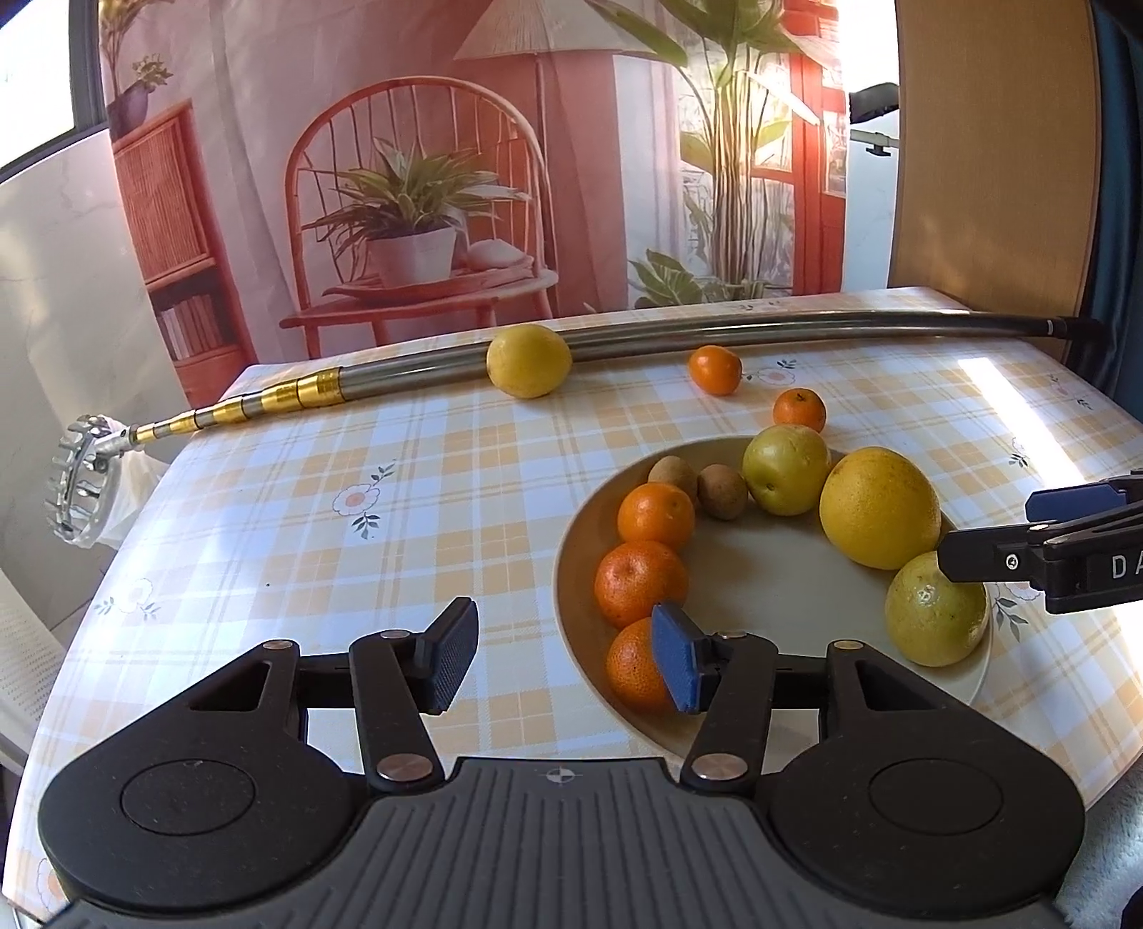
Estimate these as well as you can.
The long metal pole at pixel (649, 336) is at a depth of 0.423 m.
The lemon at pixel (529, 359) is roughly 0.059 m across.
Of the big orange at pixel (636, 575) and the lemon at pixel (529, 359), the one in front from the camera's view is the big orange.
